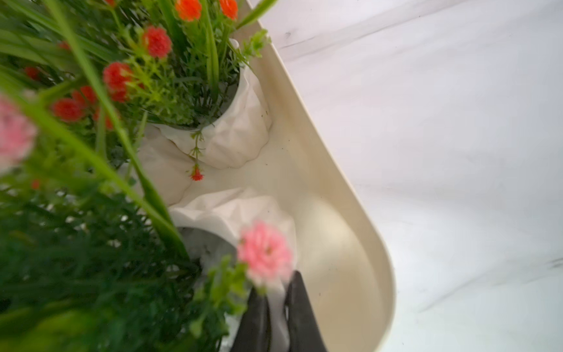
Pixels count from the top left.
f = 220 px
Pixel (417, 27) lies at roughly 23.1 cm from the camera.
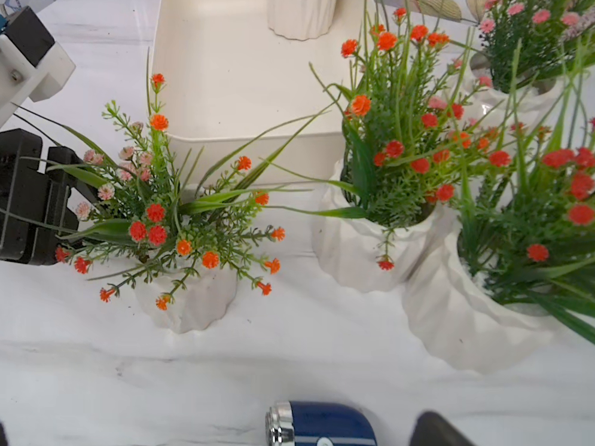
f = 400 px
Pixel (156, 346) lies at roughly 31.8 cm from the camera.
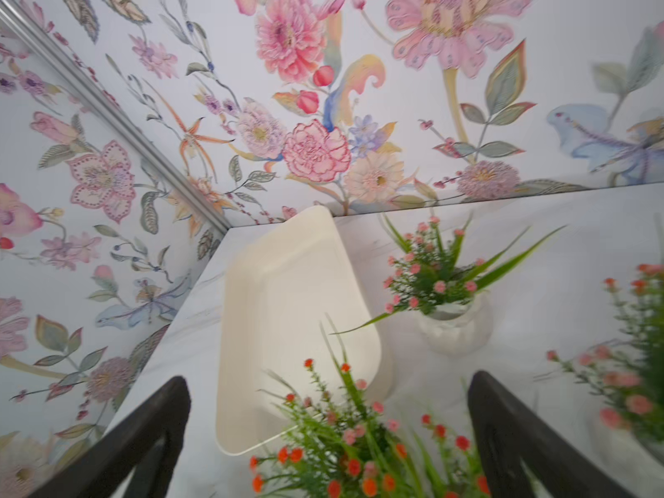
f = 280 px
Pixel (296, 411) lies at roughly 25.1 cm from the camera.
